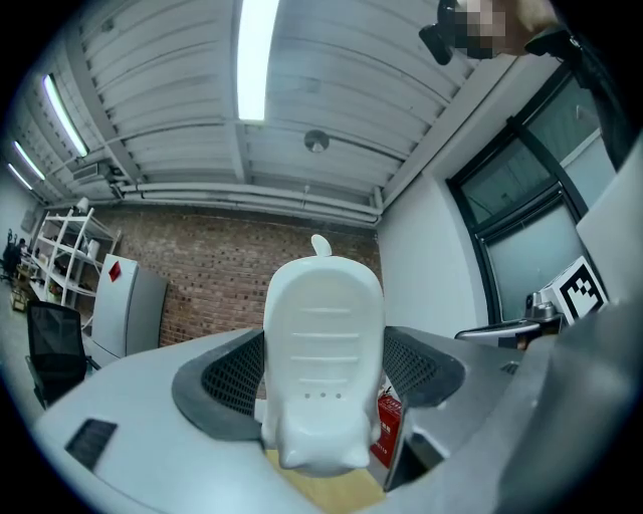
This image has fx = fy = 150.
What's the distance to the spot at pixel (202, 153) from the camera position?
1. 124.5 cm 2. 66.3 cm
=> 1.
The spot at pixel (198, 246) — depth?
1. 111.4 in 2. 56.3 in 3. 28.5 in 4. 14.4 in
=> 2.
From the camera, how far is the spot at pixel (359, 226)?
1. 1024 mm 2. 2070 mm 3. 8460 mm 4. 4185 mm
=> 2.
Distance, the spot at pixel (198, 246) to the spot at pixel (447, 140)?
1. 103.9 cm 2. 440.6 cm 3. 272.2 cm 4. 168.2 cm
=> 3.
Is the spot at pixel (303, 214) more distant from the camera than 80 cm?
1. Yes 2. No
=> 1.
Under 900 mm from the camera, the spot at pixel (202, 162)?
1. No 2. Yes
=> 1.
